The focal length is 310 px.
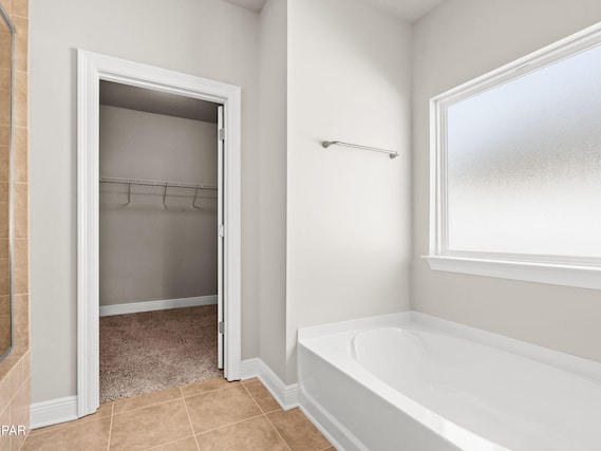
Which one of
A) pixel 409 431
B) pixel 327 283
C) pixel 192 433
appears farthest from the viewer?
pixel 327 283

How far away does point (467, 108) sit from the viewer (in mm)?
2109

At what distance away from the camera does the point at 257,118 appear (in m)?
2.22

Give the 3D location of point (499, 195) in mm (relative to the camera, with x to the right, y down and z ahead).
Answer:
(1186, -177, 1938)

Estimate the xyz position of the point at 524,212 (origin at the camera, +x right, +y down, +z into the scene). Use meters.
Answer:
(1.25, -0.07, 1.82)

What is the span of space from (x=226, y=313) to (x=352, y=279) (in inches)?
34.7

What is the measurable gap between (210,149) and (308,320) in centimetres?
302

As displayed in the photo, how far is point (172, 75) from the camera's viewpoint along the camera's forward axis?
1920mm

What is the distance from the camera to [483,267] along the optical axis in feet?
6.23

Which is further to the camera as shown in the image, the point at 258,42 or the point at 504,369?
the point at 258,42

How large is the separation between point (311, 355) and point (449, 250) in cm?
119

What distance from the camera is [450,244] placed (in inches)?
86.8

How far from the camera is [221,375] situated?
2.15 m

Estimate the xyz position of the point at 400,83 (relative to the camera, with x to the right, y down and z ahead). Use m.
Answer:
(0.72, -1.03, 2.32)

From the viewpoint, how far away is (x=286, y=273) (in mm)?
1835

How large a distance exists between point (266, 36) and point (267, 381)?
7.52ft

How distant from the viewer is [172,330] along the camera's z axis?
10.1ft

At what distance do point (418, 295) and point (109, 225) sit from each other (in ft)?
11.0

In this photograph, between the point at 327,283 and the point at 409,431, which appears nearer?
the point at 409,431

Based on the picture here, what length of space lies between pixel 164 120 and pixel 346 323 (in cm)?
333

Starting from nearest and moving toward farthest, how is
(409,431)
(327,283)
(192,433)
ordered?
1. (409,431)
2. (192,433)
3. (327,283)

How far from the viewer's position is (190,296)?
4.06 meters

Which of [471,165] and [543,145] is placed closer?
[543,145]
